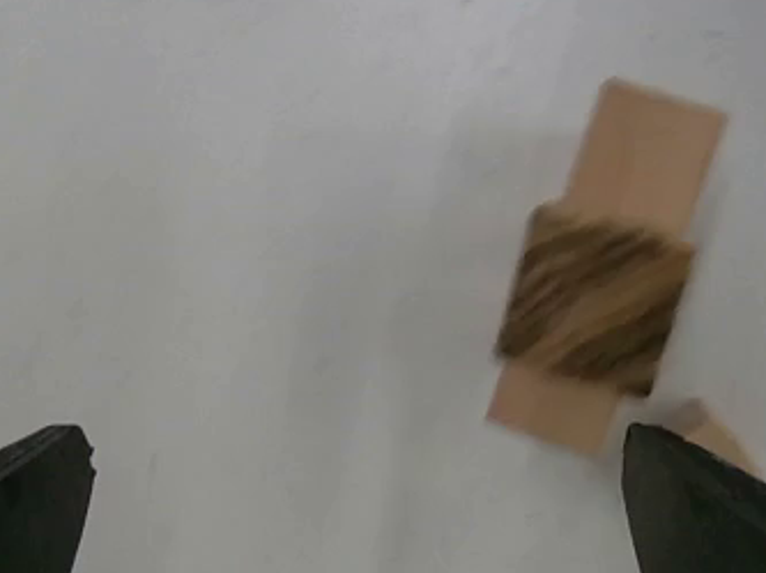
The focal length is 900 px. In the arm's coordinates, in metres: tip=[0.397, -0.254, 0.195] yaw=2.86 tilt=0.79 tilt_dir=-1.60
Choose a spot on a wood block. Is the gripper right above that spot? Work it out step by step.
Wood block: pixel (599, 281)
Going straight down, the gripper lands at: (495, 328)
Offset right in the picture ≈ 0.039 m
Offset up in the picture ≈ 0.025 m
Picture right, in the arm's axes = (cos(yaw), sin(yaw)) = (cos(2.86), sin(2.86)) = (-0.961, 0.278)
Picture up, in the arm's axes = (-sin(yaw), cos(yaw)) = (-0.278, -0.961)
Move = offset right * picture right + offset up * picture up = 0.039 * (-0.961, 0.278) + 0.025 * (-0.278, -0.961) = (-0.044, -0.013) m
New position = tip + move = (0.397, -0.254) + (-0.044, -0.013) = (0.353, -0.267) m
Distance to move = sqrt((-0.044)^2 + (-0.013)^2) = 0.046 m
Lined up (within 0.02 m)? 0.046 >= 0.02, so no
